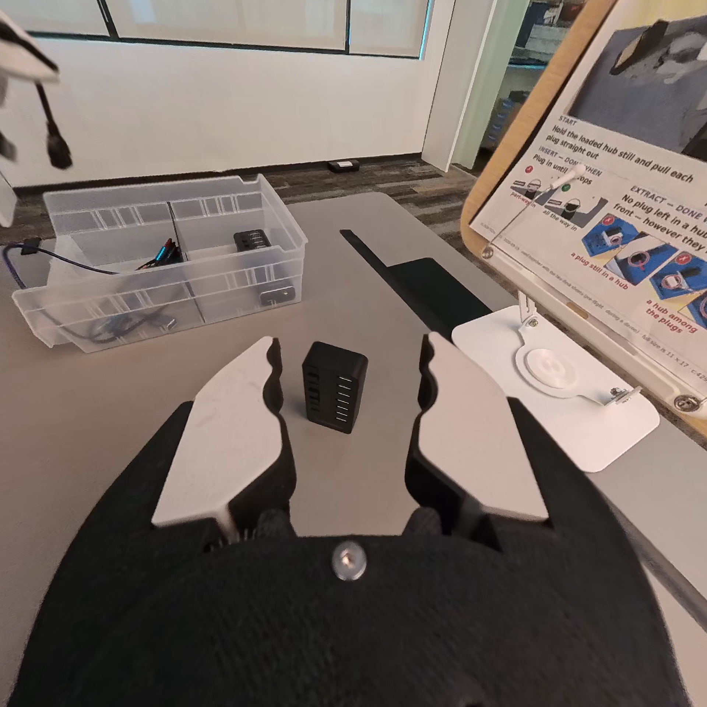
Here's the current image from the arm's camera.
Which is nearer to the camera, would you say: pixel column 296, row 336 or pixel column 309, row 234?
pixel column 296, row 336
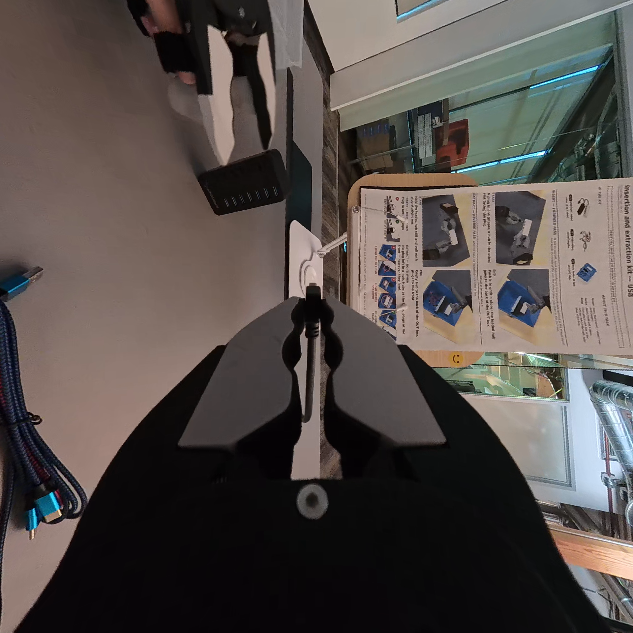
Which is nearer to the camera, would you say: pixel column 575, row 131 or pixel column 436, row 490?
pixel column 436, row 490
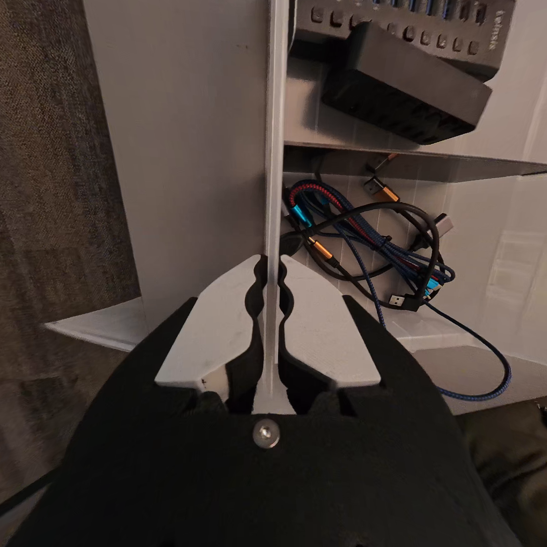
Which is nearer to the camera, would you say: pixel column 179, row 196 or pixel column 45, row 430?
pixel column 179, row 196
